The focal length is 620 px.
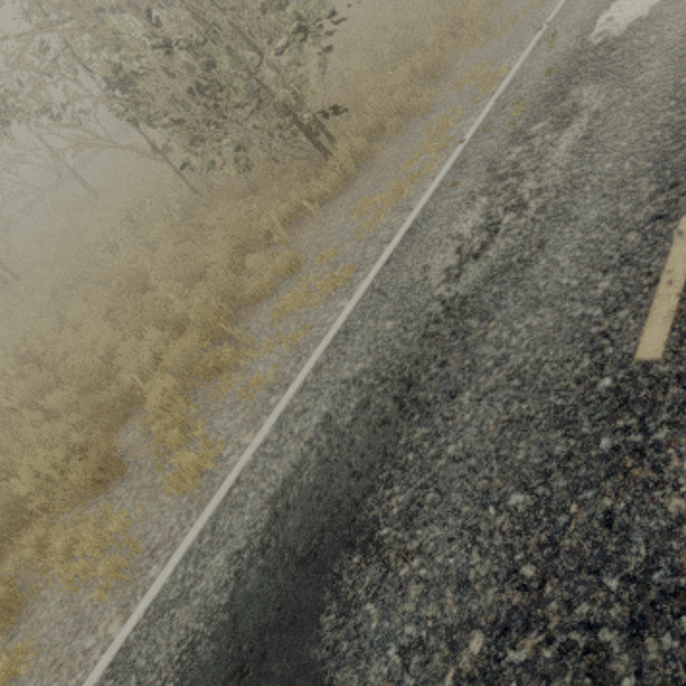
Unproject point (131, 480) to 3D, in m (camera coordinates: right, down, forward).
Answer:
(-2.32, 1.59, 7.33)

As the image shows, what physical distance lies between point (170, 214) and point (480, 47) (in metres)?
7.28

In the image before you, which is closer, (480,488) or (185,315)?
(480,488)

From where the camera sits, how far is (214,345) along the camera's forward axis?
8843mm

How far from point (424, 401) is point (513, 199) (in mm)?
2764

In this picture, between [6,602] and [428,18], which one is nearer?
[6,602]

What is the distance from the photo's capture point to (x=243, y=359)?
7728 mm

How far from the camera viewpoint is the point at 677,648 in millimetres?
2403

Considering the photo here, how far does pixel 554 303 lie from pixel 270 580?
116 inches

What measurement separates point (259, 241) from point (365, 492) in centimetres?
719

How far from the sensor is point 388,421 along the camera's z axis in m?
4.89

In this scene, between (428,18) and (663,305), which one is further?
(428,18)

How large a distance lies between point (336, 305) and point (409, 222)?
1372mm

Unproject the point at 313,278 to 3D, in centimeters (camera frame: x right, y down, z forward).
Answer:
(-34, -83, 857)

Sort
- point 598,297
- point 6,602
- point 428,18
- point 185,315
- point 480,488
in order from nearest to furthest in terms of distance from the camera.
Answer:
point 480,488 → point 598,297 → point 6,602 → point 185,315 → point 428,18

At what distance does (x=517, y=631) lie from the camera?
9.57 feet

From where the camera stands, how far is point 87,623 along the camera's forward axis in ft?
19.0

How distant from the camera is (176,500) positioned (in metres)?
6.45

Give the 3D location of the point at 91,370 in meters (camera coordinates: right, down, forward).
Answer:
(-3.69, 0.48, 10.08)

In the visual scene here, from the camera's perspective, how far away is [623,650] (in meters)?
2.53

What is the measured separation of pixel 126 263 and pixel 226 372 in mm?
7789

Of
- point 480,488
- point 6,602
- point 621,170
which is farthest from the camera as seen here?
point 6,602

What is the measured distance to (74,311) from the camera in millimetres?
13400
